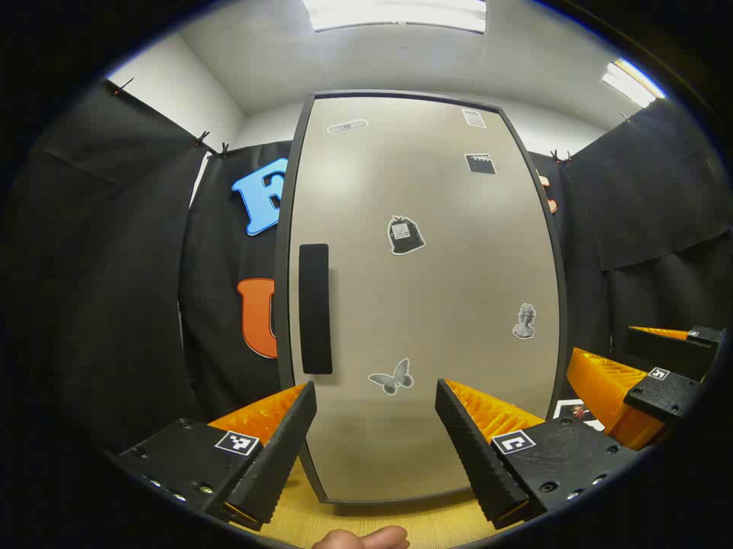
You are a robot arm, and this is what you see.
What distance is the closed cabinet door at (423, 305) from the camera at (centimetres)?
Looks like 25.1 centimetres.
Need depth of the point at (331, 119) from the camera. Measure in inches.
11.9 inches from the camera.
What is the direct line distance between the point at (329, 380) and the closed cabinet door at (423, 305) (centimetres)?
Estimated: 13.6 centimetres.
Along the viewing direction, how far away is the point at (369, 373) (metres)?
Maybe 0.235 metres.
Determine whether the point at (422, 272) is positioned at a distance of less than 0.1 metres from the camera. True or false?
false
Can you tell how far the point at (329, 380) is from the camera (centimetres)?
Maybe 23.2 centimetres.
